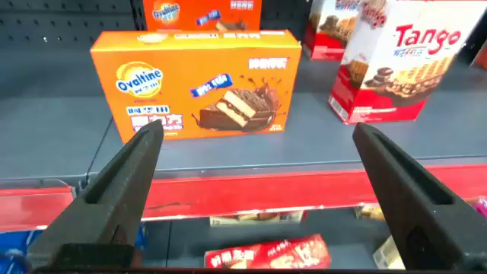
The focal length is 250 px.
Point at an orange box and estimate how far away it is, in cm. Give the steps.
Location: (199, 82)
Edges: (102, 86), (292, 84)
Span in the image = sqrt((292 - 102)^2 + (86 - 84)^2) = 190 px
Real span: about 18.5 cm
Distance from the camera = focal length * real span / span in the image = 250 * 18.5 / 190 = 24.3 cm
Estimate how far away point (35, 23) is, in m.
0.414
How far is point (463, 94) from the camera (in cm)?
38.3
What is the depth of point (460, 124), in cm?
32.1
